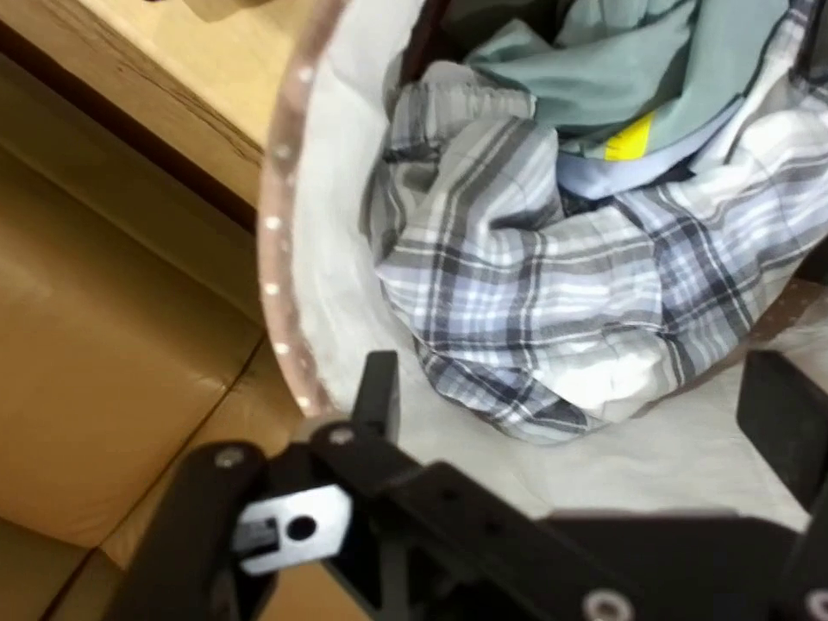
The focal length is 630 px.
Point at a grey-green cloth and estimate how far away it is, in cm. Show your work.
Position in the image: (644, 57)
Opposite edges: (494, 78), (750, 78)
Apparent size = 750 - 494 = 256 px
Real size: about 13.1 cm
Distance = focal length * real size / apparent size = 630 * 13.1 / 256 = 32.2 cm
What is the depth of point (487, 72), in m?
0.344
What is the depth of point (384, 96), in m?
0.309
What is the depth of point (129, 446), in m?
0.886
